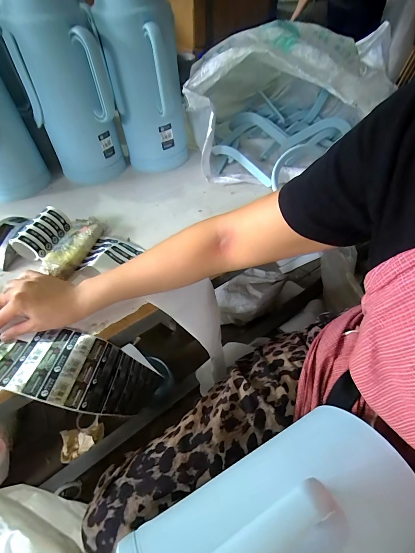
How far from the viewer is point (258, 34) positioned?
2.171 feet

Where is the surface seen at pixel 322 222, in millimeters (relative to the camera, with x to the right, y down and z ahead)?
(112, -53, 272)

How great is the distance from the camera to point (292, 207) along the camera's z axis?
29.2cm

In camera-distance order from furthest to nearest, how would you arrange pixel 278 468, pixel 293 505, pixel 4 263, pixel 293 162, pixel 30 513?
pixel 293 162, pixel 4 263, pixel 30 513, pixel 278 468, pixel 293 505

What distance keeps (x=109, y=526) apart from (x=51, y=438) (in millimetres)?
557

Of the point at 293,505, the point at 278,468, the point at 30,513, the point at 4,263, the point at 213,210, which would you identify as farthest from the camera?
the point at 213,210

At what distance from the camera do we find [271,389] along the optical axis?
0.417 m

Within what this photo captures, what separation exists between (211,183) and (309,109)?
39.0 centimetres

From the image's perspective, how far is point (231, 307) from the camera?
32.44 inches

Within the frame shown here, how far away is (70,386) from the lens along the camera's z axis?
39.2 cm

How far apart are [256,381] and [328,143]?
2.224 feet

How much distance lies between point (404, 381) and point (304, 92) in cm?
83.0

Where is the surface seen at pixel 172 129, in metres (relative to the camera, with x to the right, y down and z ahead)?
(-0.082, -0.345, 0.655)

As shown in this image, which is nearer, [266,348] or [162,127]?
[266,348]

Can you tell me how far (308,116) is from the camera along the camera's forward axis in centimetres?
77.5

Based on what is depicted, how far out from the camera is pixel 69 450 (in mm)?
732

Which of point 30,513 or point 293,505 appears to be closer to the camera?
point 293,505

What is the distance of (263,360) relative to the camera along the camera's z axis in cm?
47.7

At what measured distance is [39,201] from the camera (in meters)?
0.641

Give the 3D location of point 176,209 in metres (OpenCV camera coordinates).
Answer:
(-0.068, -0.147, 0.612)

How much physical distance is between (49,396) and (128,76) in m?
0.642

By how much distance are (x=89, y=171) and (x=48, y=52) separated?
22.6 cm

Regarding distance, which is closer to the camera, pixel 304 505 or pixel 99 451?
pixel 304 505
